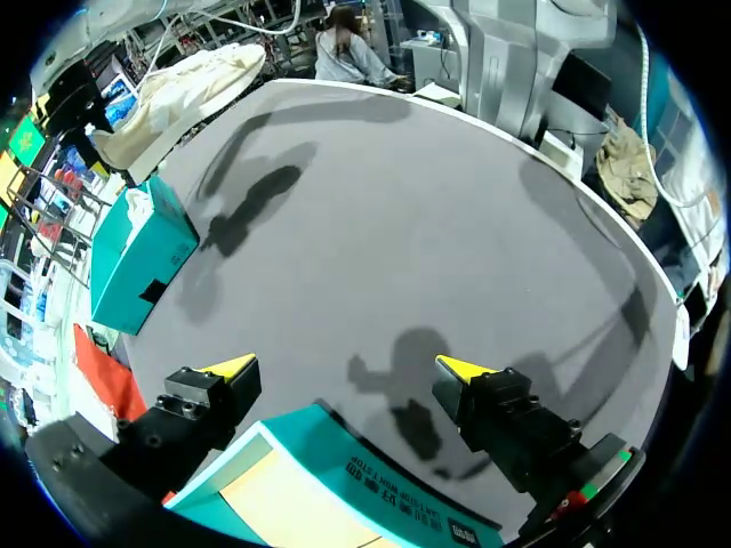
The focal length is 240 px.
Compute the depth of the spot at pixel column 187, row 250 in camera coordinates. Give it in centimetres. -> ~42 cm
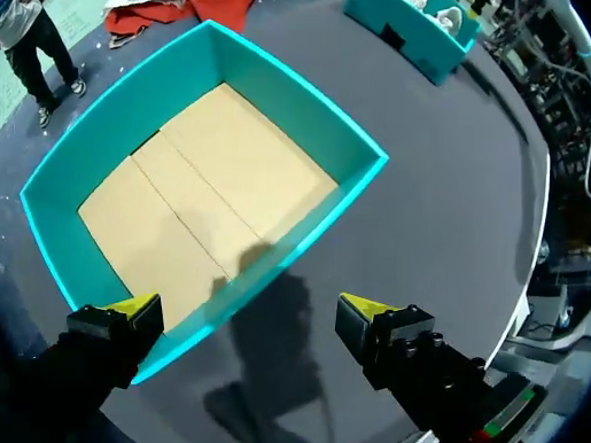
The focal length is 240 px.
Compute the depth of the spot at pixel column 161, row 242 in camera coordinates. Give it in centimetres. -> ~32 cm
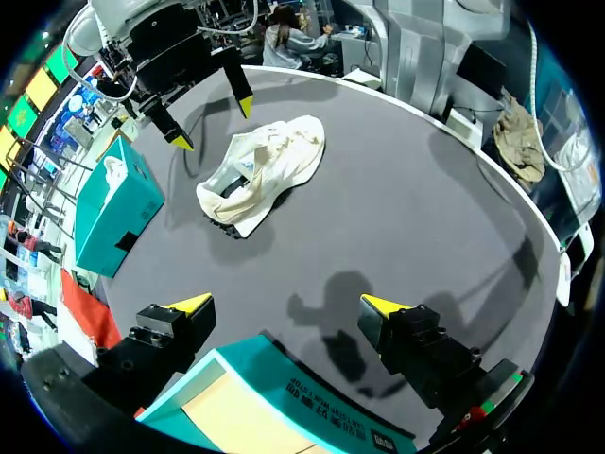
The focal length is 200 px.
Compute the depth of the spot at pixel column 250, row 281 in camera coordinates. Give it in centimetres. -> ~32 cm
